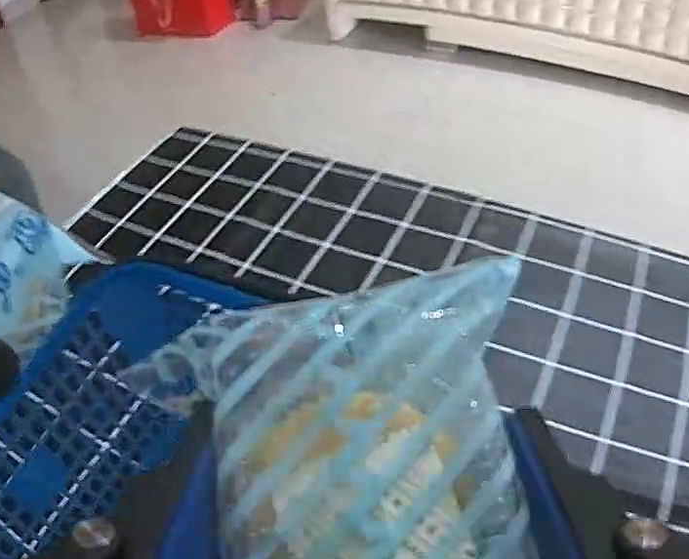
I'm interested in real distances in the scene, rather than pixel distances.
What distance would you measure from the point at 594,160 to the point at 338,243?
0.967 metres

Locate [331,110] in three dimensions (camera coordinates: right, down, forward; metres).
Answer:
(-0.035, -0.427, 1.474)

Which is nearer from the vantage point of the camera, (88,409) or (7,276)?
(7,276)

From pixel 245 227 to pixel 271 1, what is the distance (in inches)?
67.06

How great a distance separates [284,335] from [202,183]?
48.4 cm

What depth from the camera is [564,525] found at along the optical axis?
0.260 ft

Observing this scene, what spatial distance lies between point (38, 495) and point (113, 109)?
1565mm

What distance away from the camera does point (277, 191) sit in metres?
0.555

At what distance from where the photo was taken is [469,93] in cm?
147.2

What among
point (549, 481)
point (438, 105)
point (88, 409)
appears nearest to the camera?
point (549, 481)

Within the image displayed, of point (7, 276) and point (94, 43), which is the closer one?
point (7, 276)

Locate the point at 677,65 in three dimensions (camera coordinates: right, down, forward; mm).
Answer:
(866, -555, 1314)

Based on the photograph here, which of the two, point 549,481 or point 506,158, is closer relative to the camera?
point 549,481

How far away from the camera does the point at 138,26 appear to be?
77.08 inches

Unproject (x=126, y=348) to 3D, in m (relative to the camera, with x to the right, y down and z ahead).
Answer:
(-0.130, 0.041, 0.338)

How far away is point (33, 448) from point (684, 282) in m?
0.478

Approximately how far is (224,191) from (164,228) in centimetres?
7.0

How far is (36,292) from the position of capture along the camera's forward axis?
0.153 meters

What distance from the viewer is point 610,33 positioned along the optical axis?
4.452ft

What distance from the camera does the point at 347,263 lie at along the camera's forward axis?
1.585 ft

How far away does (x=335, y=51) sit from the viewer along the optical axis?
5.614 feet

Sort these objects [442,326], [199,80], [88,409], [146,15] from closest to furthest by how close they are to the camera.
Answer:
[442,326] → [88,409] → [199,80] → [146,15]

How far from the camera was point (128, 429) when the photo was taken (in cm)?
35.3
